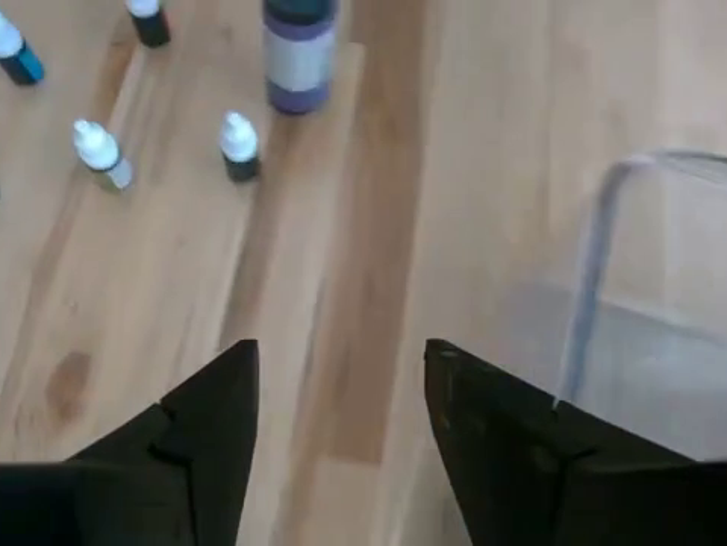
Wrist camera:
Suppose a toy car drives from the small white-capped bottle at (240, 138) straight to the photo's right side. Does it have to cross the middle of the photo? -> yes
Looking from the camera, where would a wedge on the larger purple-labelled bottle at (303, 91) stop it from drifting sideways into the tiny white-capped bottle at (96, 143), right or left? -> left
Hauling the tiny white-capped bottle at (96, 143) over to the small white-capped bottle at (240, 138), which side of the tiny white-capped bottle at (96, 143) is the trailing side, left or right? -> left
